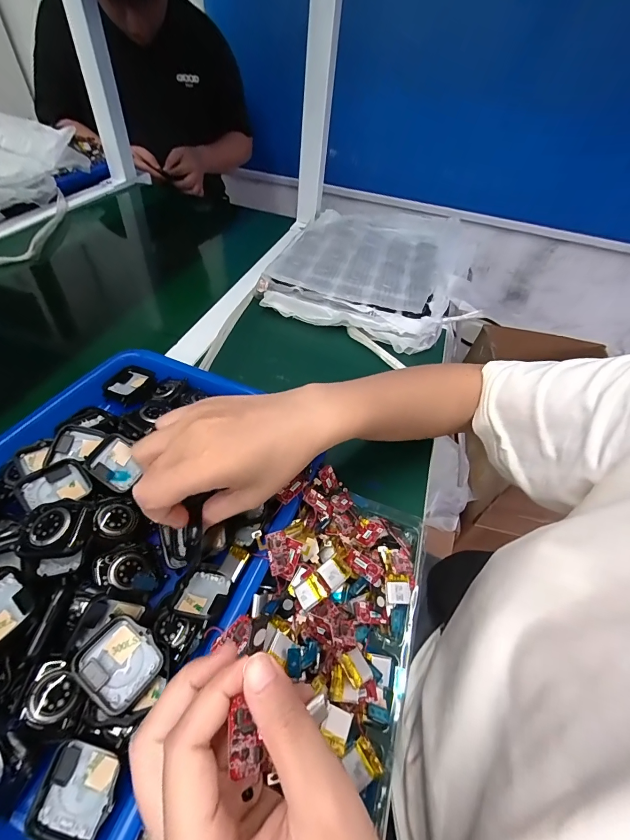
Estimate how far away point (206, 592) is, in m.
0.241
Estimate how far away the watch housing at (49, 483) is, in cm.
26.6
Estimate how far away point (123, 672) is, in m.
0.202
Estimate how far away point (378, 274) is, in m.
0.537
